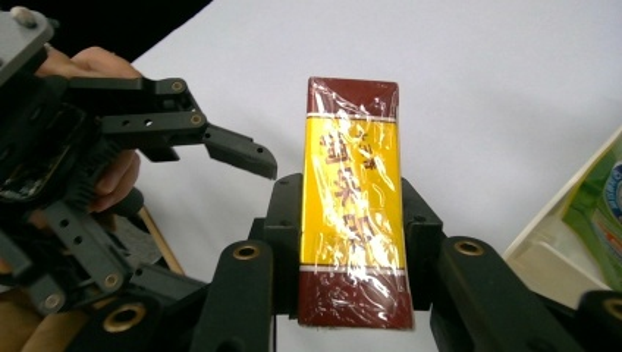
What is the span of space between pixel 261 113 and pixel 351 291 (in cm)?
31.1

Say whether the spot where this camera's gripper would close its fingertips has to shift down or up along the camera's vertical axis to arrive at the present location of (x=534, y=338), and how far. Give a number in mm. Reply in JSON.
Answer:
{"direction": "down", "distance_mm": 18}

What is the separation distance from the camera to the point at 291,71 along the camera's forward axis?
382 millimetres

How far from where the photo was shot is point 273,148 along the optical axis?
333mm

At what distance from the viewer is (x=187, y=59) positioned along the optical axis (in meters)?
0.46

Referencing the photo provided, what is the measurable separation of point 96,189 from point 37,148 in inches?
1.45

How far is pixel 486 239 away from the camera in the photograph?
23.3 cm

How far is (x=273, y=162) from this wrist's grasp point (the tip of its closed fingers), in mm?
57

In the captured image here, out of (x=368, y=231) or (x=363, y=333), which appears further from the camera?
(x=363, y=333)

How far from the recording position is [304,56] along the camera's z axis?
15.28 inches

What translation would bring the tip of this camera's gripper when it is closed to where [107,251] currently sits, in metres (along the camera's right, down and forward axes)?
(-0.096, 0.026, 0.024)

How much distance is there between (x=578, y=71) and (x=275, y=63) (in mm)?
306

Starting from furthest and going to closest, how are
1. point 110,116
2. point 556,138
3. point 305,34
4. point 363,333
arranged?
1. point 305,34
2. point 556,138
3. point 363,333
4. point 110,116

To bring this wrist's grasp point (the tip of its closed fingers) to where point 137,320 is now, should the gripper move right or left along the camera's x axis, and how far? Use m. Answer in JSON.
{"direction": "left", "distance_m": 0.039}

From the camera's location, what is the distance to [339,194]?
0.266 ft

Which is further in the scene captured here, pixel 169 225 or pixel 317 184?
pixel 169 225

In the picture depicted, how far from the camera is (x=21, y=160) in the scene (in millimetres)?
137

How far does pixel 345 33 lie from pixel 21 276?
37.3 centimetres

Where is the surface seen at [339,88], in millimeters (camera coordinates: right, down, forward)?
(8, -24, 89)

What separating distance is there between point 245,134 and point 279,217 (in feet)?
0.94

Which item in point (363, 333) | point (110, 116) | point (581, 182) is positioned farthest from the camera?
point (363, 333)

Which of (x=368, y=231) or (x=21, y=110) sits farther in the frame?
(x=21, y=110)

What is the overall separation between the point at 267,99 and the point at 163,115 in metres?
0.22

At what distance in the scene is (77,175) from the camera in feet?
0.50

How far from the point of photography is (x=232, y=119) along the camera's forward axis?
0.37 m

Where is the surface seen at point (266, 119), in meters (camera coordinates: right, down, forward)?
(-0.049, -0.063, 0.356)

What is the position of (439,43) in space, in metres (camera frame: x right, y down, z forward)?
(0.137, -0.141, 0.336)
